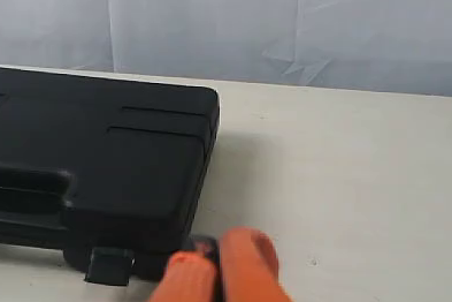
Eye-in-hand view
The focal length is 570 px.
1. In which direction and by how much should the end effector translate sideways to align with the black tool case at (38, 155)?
125 millimeters to the left
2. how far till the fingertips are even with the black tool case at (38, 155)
Around 268 millimeters
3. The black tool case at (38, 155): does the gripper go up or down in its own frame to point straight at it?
Down
